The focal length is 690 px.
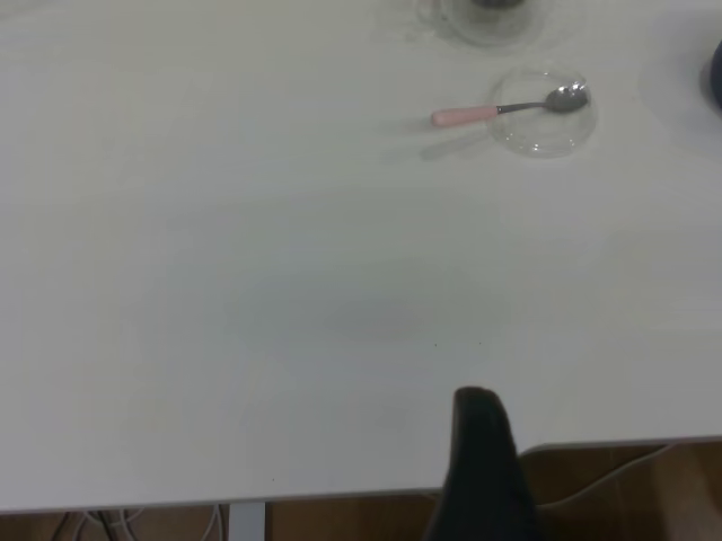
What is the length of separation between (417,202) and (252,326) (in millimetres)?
161

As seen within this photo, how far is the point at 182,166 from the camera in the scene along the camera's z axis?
1.829ft

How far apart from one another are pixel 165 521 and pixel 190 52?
1.016m

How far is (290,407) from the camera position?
1.551 feet

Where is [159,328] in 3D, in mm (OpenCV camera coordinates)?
(-150, 36, 498)

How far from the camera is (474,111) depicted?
22.51 inches

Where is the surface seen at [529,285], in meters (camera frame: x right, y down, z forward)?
(0.119, 0.005, 0.510)

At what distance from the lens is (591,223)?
53.1cm

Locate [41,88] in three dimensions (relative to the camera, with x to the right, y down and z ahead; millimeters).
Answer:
(-278, -162, 593)

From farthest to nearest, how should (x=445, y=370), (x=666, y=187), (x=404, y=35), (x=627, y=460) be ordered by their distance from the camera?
(x=627, y=460), (x=404, y=35), (x=666, y=187), (x=445, y=370)

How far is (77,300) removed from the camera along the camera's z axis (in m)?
0.508

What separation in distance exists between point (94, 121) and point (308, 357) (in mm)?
278

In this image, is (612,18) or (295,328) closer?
(295,328)

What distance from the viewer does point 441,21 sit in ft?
2.034

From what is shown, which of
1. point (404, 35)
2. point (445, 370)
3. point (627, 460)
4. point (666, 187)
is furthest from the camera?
point (627, 460)

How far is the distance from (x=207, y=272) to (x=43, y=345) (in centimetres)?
12.3

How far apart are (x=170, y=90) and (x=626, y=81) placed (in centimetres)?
38.5

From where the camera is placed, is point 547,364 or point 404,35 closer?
point 547,364

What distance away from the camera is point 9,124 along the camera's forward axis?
0.577 metres

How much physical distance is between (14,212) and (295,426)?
11.07 inches

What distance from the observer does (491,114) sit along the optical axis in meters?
0.572

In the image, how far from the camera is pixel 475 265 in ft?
1.697

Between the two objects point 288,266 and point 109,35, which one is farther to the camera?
point 109,35
